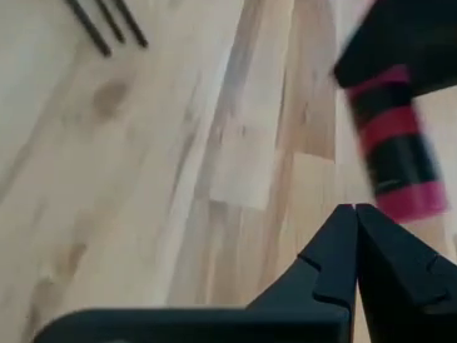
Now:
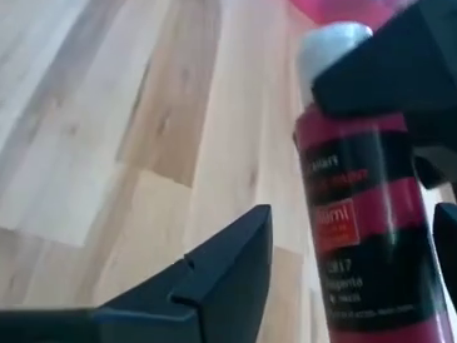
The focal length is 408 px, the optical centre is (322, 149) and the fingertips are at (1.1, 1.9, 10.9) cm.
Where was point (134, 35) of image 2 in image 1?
[271, 54]
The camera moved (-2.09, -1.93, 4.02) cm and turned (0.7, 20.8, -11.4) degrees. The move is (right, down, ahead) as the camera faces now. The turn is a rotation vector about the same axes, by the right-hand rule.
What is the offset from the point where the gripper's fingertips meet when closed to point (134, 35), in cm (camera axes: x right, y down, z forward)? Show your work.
Same point in image 1: (271, 54)
Lens distortion: small
Corrected for the turn = (271, 54) rotated by (-0.7, -20.8, 11.4) degrees = (130, 24)
Shift in y = 24 − 35 = -11 px
Pixels from centre = 24 − 149 = -125 px
Depth = (focal length × move down − pixels from centre × move ahead) ÷ shift = (408 × (-1.93) − (-125) × 4.02) ÷ (-11) = (-787.44 − (-502.5)) ÷ (-11) = -284.94 ÷ (-11) = 25.9 cm
Right of the camera = (x − centre x) × depth ÷ focal length = (134 − 322) × 25.9 ÷ 408 = -11.9 cm
Down from the camera = (y − centre y) × depth ÷ focal length = (35 − 149) × 25.9 ÷ 408 = -7.2 cm
Offset = (right, down, depth) − fingertips = (-11.9, -7.2, 25.9) − (1.1, 1.9, 10.9) = (-13.0, -9.1, 15.0) cm
Would closing now pinch that exact spot? no
